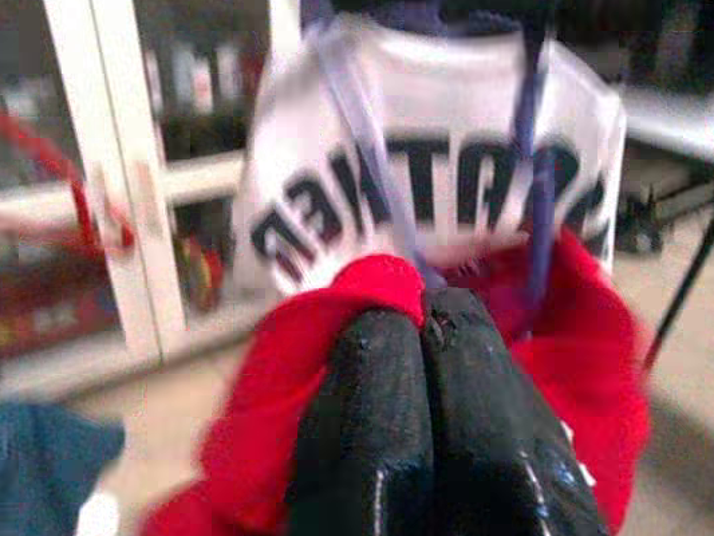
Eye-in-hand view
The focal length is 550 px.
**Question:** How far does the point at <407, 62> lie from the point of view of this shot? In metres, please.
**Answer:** 0.488 metres

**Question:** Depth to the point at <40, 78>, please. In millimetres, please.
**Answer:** 840 millimetres

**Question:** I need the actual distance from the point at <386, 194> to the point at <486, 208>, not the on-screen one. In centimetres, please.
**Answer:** 10.3 centimetres

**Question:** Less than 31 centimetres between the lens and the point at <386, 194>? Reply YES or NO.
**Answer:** NO

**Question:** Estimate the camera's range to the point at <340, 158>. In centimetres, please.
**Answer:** 54.6 centimetres

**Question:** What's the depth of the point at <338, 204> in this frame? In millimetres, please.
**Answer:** 568 millimetres

